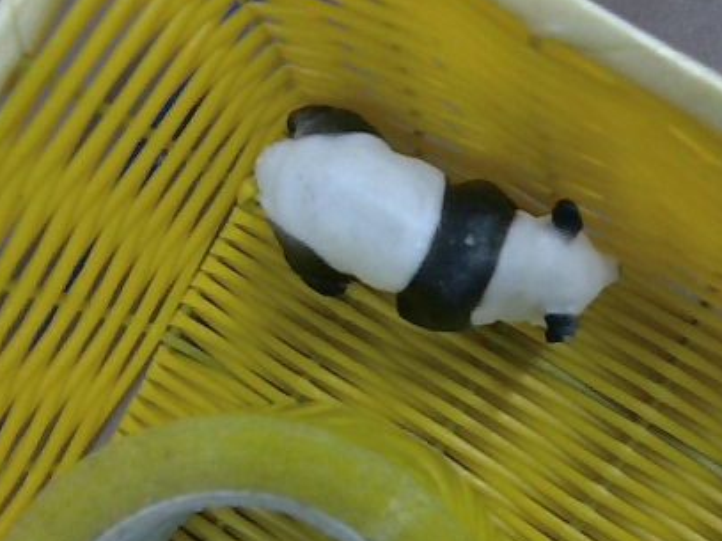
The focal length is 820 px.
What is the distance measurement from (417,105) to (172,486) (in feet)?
0.344

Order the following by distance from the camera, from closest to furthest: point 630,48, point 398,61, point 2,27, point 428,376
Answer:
point 630,48
point 2,27
point 398,61
point 428,376

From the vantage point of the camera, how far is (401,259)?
0.572ft

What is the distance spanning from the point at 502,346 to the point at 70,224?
0.357ft

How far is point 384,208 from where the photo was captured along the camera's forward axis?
0.173m

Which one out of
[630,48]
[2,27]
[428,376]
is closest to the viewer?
[630,48]

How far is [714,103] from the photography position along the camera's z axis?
142 mm

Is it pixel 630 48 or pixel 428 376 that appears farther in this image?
pixel 428 376

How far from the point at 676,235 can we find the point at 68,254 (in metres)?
0.142

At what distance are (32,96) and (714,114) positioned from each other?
13.3 cm

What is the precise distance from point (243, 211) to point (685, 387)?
0.126 metres

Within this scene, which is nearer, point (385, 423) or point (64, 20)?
point (64, 20)

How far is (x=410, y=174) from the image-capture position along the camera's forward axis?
17.6cm

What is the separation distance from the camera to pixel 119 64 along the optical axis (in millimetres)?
187

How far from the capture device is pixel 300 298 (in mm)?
223

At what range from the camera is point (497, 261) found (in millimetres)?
170

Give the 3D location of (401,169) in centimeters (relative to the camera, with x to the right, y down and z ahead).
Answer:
(0.9, -2.2, 17.7)

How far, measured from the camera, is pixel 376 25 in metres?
0.184

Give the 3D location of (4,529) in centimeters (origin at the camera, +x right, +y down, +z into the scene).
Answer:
(-9.2, 6.7, 21.8)

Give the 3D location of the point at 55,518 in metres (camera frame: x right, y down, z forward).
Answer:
(-0.064, 0.052, 0.175)

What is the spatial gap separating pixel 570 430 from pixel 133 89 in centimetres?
13.3

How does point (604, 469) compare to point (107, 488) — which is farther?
point (604, 469)

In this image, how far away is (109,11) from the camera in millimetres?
179
